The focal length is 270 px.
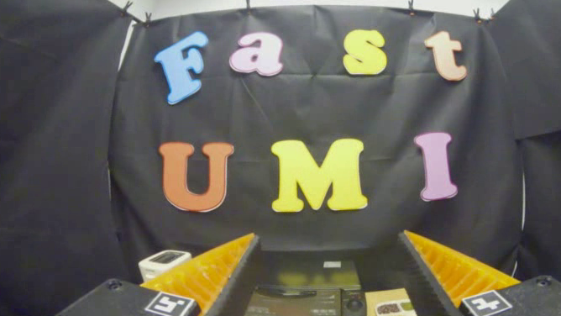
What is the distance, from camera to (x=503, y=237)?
0.793m

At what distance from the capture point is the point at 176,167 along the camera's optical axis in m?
1.041

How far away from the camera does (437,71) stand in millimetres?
968

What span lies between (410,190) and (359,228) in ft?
0.816

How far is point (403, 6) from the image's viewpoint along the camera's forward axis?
43.33 inches

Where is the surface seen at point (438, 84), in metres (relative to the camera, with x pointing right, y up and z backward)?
(0.661, 0.350, -0.960)

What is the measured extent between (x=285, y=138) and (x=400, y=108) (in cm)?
47.4

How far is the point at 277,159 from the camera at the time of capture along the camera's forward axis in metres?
1.023

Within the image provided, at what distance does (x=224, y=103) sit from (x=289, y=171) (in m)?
0.409

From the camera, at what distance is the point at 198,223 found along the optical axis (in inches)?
39.17

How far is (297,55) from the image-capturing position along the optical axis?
108.0 centimetres

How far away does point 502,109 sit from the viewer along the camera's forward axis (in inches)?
34.14

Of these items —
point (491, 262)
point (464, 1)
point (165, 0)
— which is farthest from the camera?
point (165, 0)

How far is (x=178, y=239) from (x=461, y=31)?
1.694 metres

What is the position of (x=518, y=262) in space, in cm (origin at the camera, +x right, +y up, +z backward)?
(98.9, -58.6, -74.2)

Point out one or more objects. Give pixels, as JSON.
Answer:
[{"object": "toaster oven", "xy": [305, 305]}]

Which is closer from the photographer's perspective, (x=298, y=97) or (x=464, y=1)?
(x=298, y=97)

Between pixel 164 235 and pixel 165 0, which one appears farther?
pixel 165 0
